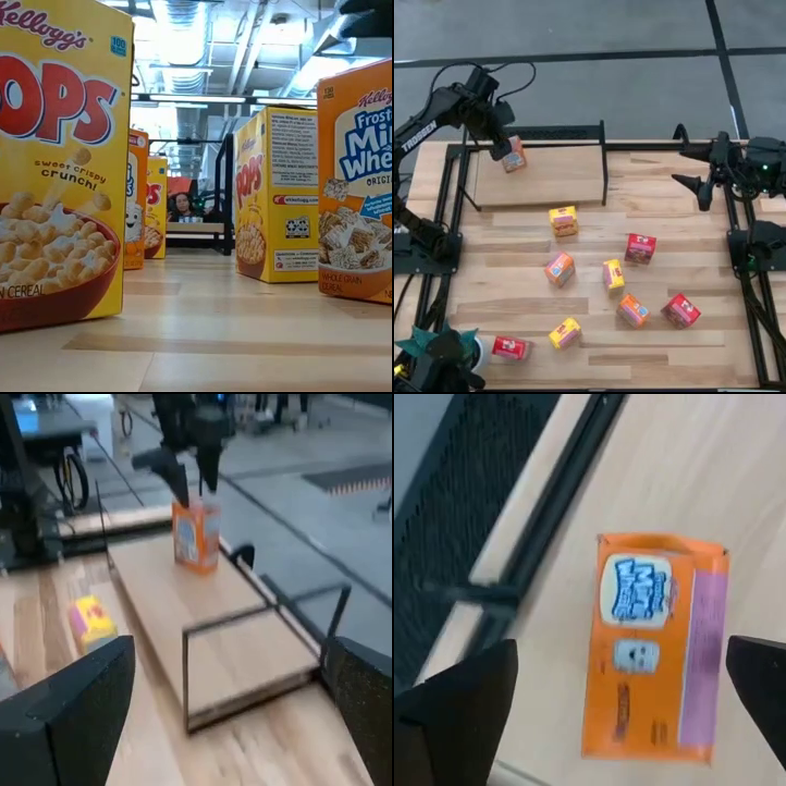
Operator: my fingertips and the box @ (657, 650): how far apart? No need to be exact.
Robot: 1 centimetre
